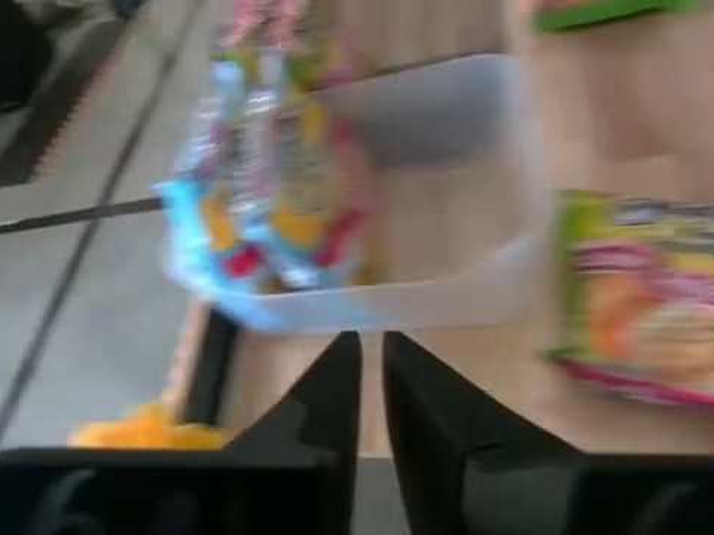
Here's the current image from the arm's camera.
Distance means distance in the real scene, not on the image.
distance between the spot at (x=292, y=189) and the spot at (x=650, y=309): 17.4 cm
measured depth of the spot at (x=240, y=244): 24.7 cm
spatial distance the spot at (x=565, y=27) to the spot at (x=341, y=280): 30.6 cm
